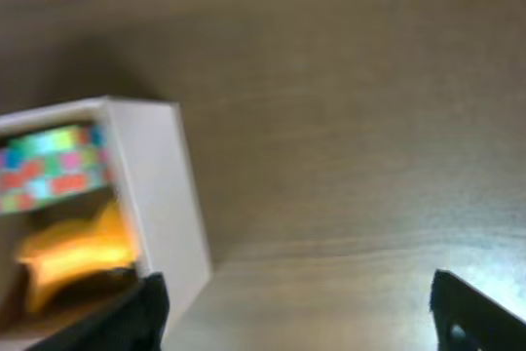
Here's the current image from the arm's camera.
The yellow toy, left of the hand or right of it? From what I can see, left.
Where along the depth axis is the yellow toy, counting from the camera? A rough figure will do. Estimated at 29 centimetres.
